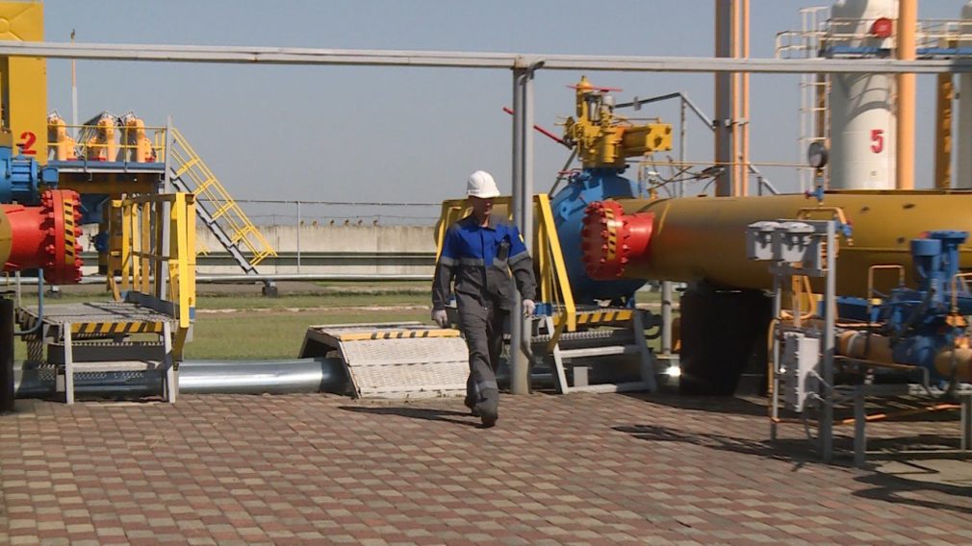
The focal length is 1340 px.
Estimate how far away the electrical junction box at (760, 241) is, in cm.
883.6
